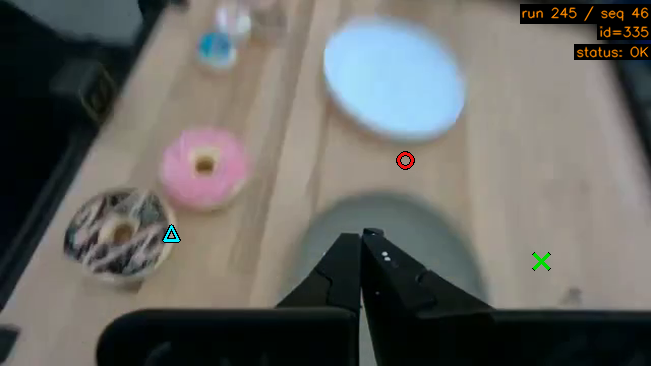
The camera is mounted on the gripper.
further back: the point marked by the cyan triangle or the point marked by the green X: point marked by the green X
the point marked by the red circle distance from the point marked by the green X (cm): 19.3
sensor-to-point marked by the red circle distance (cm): 39.0
